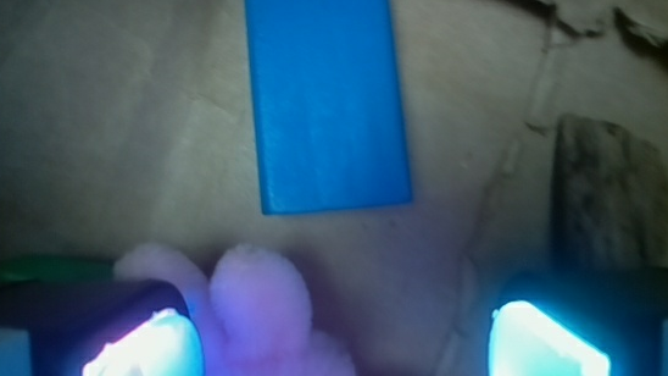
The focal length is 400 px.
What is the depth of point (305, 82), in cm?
7.9
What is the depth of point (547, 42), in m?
0.092
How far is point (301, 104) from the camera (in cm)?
7.9
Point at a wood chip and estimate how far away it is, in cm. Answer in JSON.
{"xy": [608, 192], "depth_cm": 7.7}
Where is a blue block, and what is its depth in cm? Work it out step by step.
Position in the image: (323, 60)
Opposite edges: (250, 68), (396, 55)
Span in pixels = sqrt((396 - 250)**2 + (68 - 55)**2) = 147 px
Actual span ~ 2.9 cm
Depth = focal length * actual span / span in pixels = 400 * 2.9 / 147 = 7.9 cm
